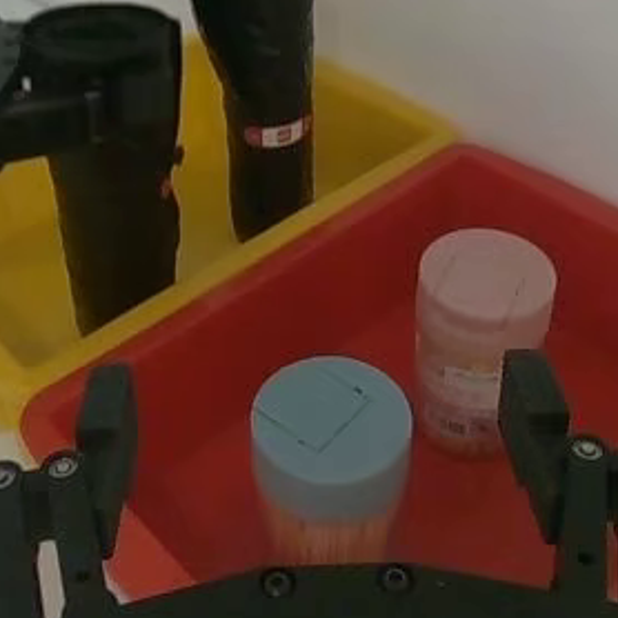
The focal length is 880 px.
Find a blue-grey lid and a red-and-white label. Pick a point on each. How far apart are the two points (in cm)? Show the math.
Blue-grey lid: pixel (332, 421), depth ≈ 26.2 cm
Red-and-white label: pixel (258, 134), depth ≈ 40.4 cm
Offset across the image ≈ 9.8 cm
Depth offset = 40.4 − 26.2 = 14.2 cm
Distance = √(offset across the image² + depth offset²) = √(9.8² + 14.2²) = 17.3 cm
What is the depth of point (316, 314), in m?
0.372
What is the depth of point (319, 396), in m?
0.270
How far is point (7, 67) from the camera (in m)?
0.294
